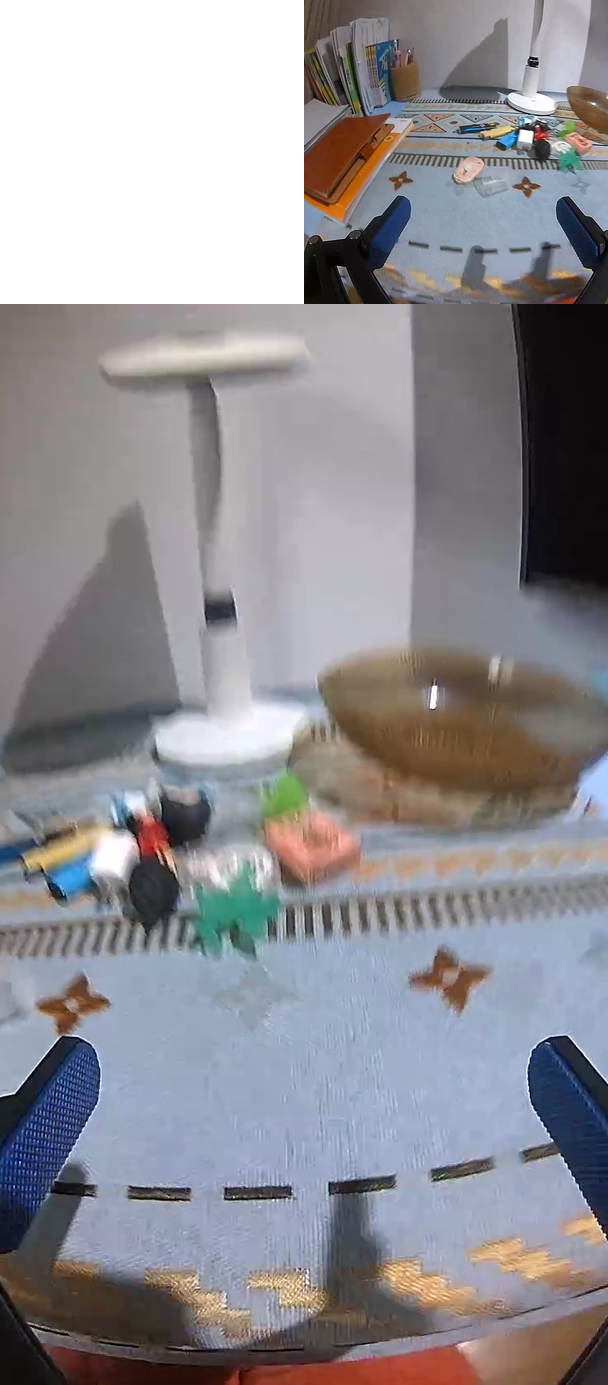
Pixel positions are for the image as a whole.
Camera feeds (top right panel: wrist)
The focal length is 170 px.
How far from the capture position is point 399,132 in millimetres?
364

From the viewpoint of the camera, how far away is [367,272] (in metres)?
0.049

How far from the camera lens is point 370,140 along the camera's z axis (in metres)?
0.311

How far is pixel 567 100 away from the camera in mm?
522

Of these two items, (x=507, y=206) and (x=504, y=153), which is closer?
(x=507, y=206)

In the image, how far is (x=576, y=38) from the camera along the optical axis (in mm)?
392

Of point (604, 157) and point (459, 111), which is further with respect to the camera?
point (459, 111)

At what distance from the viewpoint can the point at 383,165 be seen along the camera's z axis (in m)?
0.304

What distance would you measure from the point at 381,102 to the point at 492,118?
36.1 centimetres

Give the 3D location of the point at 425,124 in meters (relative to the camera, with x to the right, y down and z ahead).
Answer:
(-0.074, -0.065, 0.416)

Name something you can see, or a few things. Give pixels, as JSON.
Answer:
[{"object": "brown bowl", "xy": [602, 112]}]

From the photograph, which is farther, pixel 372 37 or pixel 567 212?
pixel 372 37

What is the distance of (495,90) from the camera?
57.7 centimetres

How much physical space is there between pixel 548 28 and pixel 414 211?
0.627 meters

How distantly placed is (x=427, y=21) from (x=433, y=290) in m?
0.673

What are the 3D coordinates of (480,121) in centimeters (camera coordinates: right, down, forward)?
(5.9, -7.3, 41.4)

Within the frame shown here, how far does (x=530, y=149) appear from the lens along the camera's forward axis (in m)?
0.308

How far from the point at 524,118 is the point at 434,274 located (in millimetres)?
319
